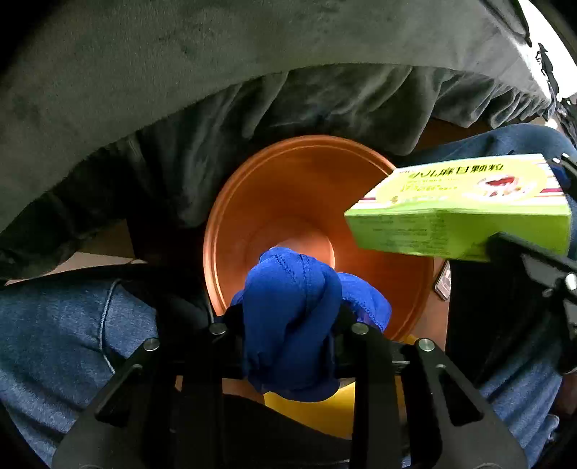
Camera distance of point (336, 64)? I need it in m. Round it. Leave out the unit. 0.12
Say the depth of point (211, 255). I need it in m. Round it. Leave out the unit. 0.18
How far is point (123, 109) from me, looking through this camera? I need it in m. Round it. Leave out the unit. 0.08
